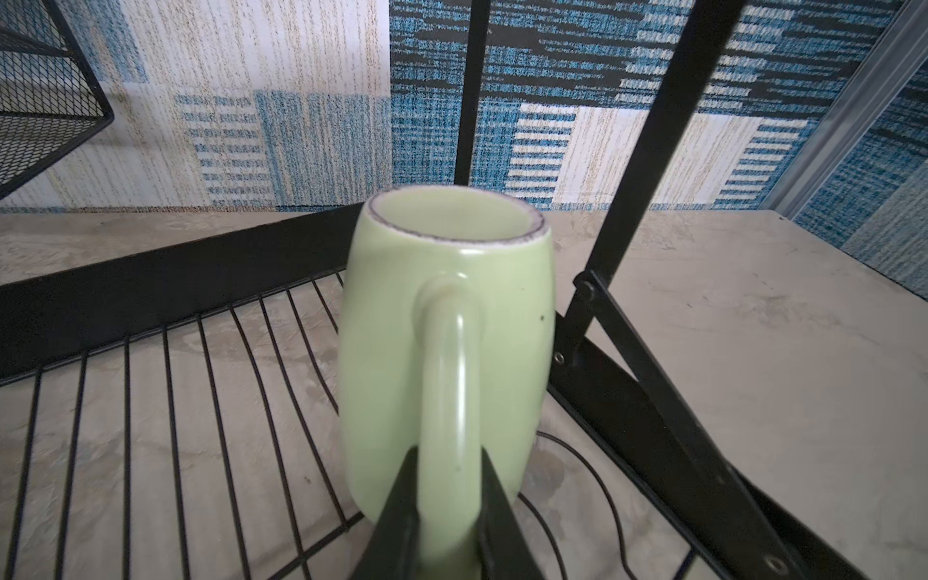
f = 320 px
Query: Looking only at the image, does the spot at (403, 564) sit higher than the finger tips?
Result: No.
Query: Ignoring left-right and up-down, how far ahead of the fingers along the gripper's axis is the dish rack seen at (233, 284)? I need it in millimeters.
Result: Measured along the approach axis, the fingertips are short of the dish rack seen at (233, 284) by 127 millimeters.
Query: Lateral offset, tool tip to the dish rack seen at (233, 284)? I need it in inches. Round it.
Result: The lateral offset of the dish rack seen at (233, 284) from the gripper fingertips is 6 inches left.
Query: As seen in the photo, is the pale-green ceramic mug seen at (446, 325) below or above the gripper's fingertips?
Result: In the photo, the pale-green ceramic mug seen at (446, 325) is above the gripper's fingertips.
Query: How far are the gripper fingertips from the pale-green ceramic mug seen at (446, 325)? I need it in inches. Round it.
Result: Measured from the fingertips, the pale-green ceramic mug seen at (446, 325) is 2 inches away.
